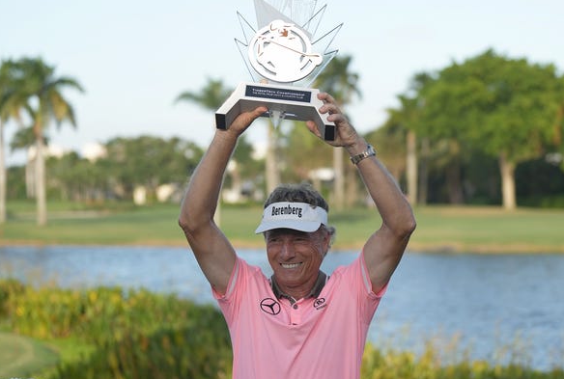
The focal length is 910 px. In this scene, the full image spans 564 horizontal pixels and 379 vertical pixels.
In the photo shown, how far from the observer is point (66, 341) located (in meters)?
11.2

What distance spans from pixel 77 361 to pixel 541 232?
35.0 meters

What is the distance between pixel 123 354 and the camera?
817 centimetres

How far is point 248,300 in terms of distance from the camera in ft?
11.3

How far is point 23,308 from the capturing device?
12039mm

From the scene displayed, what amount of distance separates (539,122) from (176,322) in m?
56.7

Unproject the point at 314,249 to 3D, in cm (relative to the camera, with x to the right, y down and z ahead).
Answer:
(12, 23, 347)

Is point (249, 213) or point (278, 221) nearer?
point (278, 221)

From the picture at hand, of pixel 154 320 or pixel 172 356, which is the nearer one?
pixel 172 356

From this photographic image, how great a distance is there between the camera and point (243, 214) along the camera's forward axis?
66.8 metres

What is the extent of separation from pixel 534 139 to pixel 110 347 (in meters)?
60.8

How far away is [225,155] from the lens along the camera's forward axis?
3409 mm

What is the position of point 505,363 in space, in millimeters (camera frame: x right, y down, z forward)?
(3018, 2346, 12217)

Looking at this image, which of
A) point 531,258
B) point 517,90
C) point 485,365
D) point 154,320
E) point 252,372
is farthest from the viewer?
point 517,90

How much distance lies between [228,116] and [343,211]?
64.0 m

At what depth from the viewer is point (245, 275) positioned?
351cm

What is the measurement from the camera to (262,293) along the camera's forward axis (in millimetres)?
3453

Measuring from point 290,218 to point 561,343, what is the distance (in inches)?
497

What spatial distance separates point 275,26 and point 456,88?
65.9 metres

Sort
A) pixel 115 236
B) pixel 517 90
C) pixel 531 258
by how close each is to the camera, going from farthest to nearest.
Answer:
pixel 517 90
pixel 115 236
pixel 531 258

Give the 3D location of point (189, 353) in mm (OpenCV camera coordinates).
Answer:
(-831, 1480, 8208)

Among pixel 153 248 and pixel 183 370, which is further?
pixel 153 248

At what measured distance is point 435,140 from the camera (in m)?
77.6
